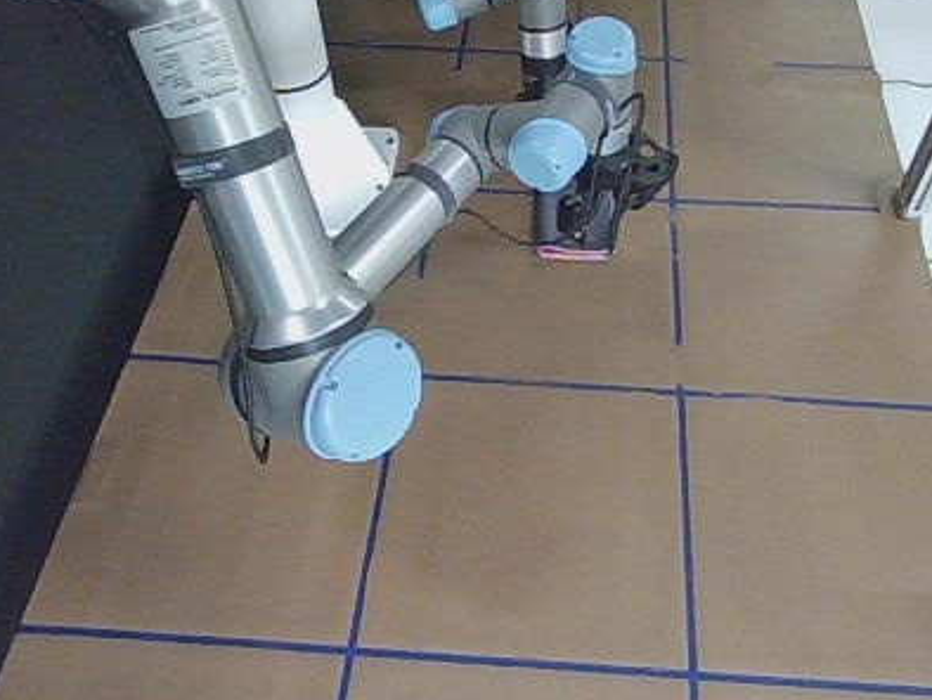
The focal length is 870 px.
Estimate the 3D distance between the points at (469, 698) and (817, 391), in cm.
64.3
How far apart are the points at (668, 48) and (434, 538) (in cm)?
113.1
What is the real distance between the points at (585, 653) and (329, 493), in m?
0.390
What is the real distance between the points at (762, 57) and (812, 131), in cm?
23.0
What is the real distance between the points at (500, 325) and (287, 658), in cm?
56.0
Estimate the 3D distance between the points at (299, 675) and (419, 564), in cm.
19.0
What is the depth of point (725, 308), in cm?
132.8
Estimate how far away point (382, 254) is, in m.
0.922
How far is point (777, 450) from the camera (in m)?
1.184
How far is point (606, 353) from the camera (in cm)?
127.2
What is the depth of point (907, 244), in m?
1.403
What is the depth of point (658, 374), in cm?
125.1
